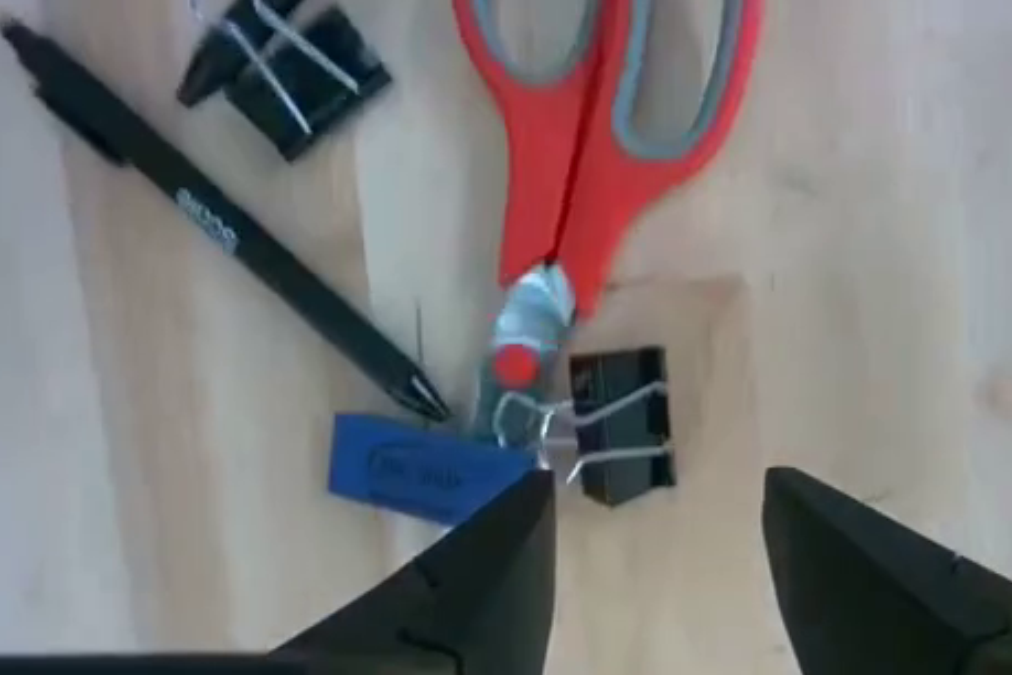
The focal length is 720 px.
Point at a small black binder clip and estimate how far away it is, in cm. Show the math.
Location: (622, 429)
Edges: (500, 440), (669, 423)
Size in pixels = √((669 − 500)² + (440 − 423)²) = 170 px
Physical size ≈ 3.9 cm
Distance = focal length × physical size ÷ size in pixels = 720 × 3.9 ÷ 170 = 16.5 cm
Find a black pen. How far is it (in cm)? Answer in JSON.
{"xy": [217, 221], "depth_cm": 16.7}
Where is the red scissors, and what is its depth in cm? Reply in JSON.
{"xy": [591, 124], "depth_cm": 15.8}
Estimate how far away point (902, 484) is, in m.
0.164
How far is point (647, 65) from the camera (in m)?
0.167
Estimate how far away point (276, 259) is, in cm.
16.7
